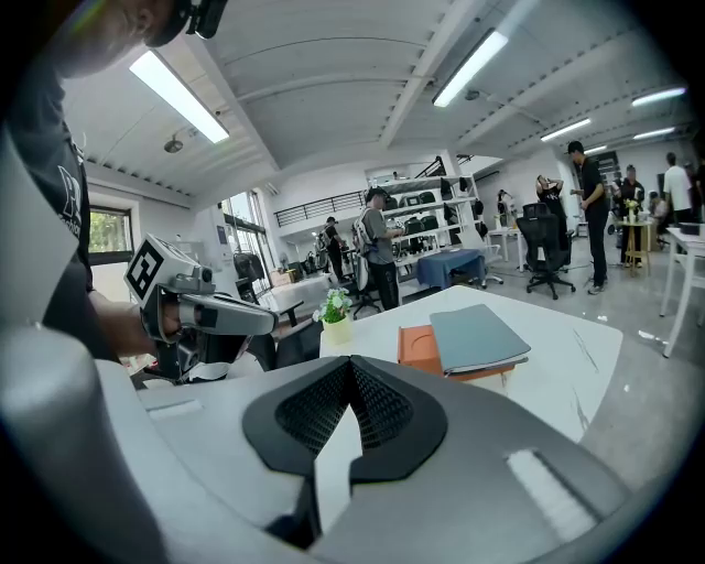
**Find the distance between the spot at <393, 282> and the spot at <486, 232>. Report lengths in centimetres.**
Approx. 218.1 cm

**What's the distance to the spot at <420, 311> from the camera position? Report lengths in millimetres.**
Approx. 635 mm

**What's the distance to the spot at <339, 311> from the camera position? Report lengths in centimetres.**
Approx. 54.2 cm

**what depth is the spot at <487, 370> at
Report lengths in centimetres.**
Approx. 20.1 cm

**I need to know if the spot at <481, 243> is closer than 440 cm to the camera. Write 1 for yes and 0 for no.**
1

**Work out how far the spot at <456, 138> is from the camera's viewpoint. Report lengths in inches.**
Approx. 103.5 in

